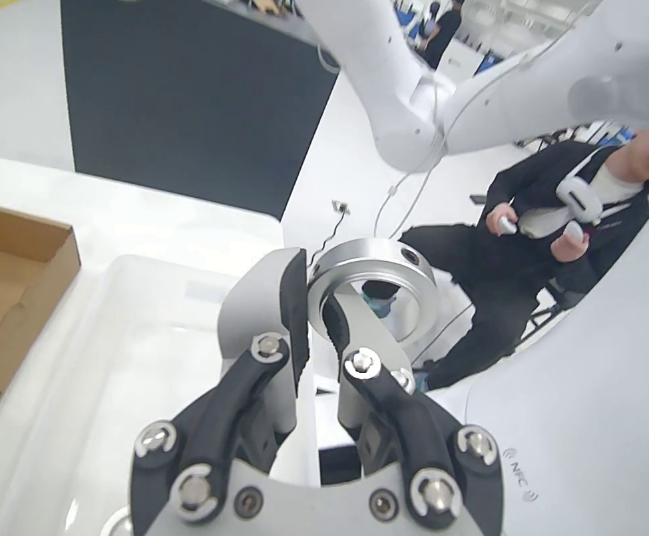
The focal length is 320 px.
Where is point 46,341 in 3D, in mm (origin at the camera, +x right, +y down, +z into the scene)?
(-285, 74, 302)

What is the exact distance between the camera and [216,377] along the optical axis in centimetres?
34.9

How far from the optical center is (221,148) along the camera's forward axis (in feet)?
3.544

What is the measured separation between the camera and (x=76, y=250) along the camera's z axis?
34.3cm

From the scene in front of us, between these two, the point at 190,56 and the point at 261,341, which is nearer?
the point at 261,341

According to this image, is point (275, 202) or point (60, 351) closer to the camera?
point (60, 351)

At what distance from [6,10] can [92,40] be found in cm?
295.5

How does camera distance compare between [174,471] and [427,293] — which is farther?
[427,293]

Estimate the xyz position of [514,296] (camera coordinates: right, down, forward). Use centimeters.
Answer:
(66.7, 10.0, 111.4)

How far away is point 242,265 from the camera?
48.1 cm

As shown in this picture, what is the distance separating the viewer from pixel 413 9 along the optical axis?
5222 mm

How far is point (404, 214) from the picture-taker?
2.516 meters

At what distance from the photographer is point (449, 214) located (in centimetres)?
282.2

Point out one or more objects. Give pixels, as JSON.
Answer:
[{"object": "silver metal ring", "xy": [391, 258]}]

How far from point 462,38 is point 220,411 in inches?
293.70

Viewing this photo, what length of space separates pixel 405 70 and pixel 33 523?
582 mm

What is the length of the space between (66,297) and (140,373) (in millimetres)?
127

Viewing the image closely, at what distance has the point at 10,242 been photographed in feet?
1.082
